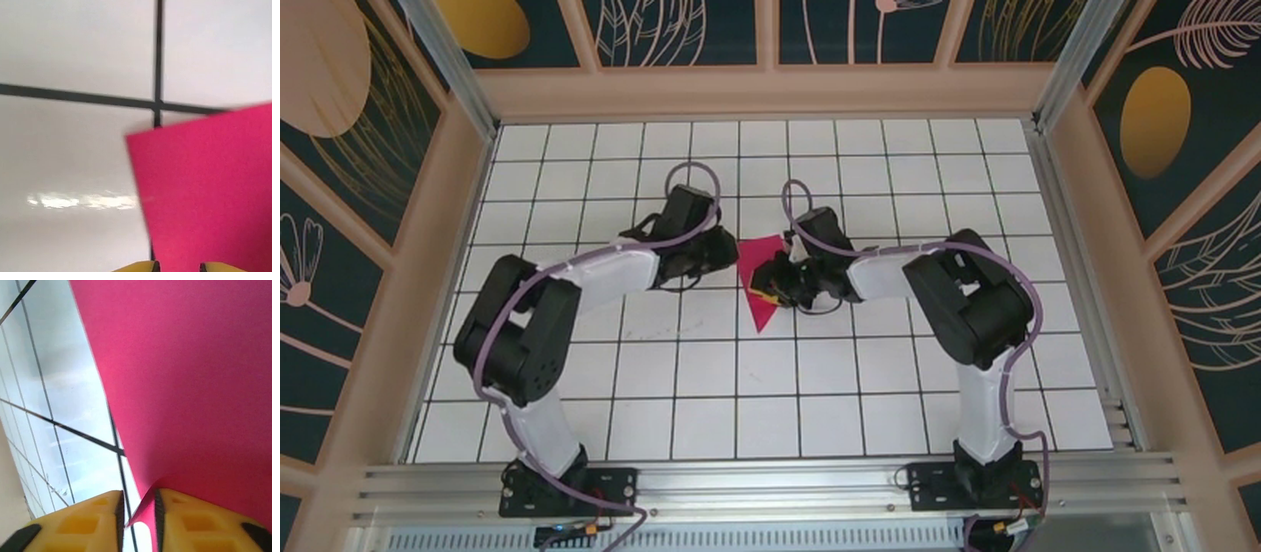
Which of point column 260, row 203 and point column 95, row 134 is the camera farther from? Reply in plain English.
=> Point column 260, row 203, it's more distant.
Check whether the distance from the camera to the worktop near column 28, row 17 exceeds 0.27 metres.
=> No
Range to point column 102, row 186? Reply in plain English.
=> The depth is 0.135 metres.
What's the distance to point column 269, row 79 from the camera position? Reply in plain English.
=> The camera is 0.168 metres from point column 269, row 79.
distance from the worktop near column 28, row 17 to point column 102, row 186? Reply in plain English.
=> That's roughly 0.067 metres.
Taking 0.3 metres as the threshold, is point column 76, row 73 beyond it from the camera?
=> No
Range to point column 157, row 201? Reply in plain English.
=> Looks like 0.142 metres.
